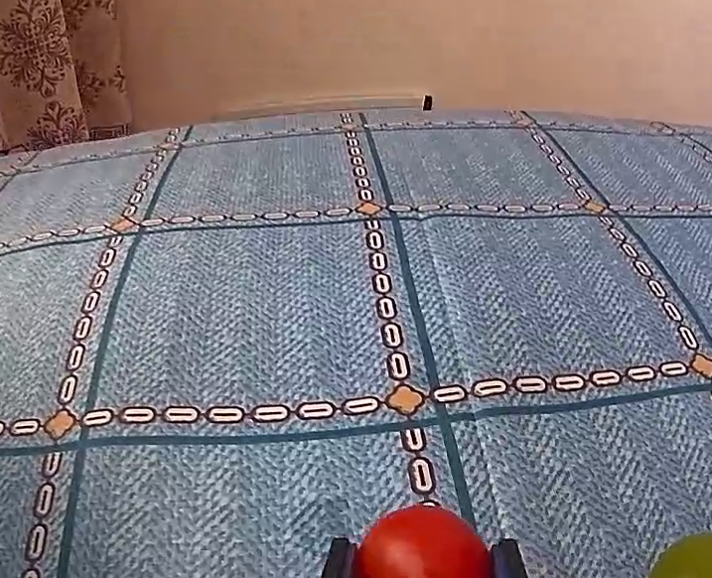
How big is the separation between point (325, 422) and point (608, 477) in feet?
0.329

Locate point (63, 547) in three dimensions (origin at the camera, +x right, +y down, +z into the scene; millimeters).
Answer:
(-95, 77, 166)

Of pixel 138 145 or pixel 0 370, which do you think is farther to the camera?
pixel 138 145

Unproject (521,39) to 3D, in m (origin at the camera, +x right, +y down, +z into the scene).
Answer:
(0.314, -0.515, 1.132)

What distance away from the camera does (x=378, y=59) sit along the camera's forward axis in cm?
115.1

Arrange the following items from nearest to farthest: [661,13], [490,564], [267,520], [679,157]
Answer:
[490,564] → [267,520] → [679,157] → [661,13]

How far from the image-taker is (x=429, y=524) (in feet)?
0.363

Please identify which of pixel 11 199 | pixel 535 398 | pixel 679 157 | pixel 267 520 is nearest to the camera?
pixel 267 520

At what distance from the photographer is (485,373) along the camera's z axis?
0.223m

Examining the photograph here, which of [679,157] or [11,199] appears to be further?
[679,157]

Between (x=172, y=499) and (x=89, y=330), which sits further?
(x=89, y=330)

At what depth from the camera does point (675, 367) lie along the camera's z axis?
0.226 metres

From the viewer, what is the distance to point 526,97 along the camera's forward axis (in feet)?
3.955

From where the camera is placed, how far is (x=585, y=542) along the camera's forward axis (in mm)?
168

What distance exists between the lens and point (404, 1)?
1.086 meters

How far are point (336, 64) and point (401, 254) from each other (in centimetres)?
97.0

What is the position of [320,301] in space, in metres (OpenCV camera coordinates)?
(-0.015, 0.005, 0.259)

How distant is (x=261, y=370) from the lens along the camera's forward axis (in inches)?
8.98

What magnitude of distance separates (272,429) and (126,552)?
6.6cm

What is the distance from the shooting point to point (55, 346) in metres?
0.238

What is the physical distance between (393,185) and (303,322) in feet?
0.420

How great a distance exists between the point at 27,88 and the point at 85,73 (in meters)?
0.326

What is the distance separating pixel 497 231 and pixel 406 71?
95.7 cm
